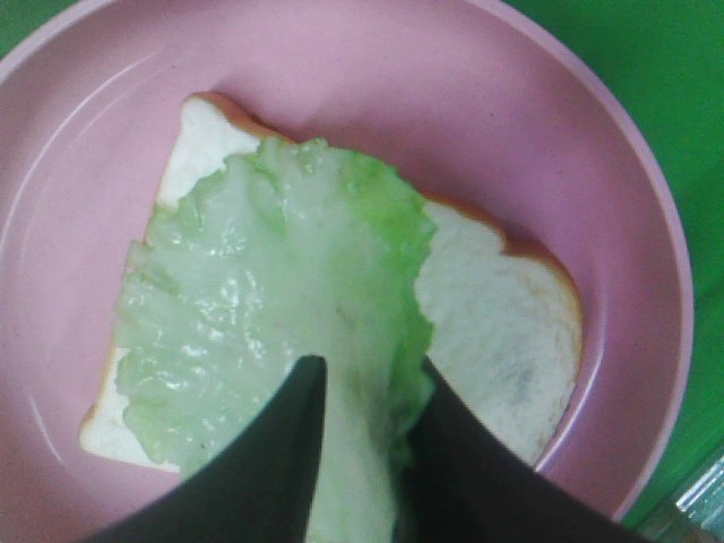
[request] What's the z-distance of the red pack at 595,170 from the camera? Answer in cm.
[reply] Not visible.
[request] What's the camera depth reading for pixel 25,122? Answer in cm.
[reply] 14 cm.
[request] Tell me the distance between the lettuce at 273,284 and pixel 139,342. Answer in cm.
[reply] 4 cm.
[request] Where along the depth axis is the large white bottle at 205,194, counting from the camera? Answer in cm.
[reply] Large white bottle not visible.
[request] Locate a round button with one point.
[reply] Not in view.
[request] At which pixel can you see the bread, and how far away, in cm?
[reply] 498,328, 15 cm
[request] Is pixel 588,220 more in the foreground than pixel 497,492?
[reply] No.
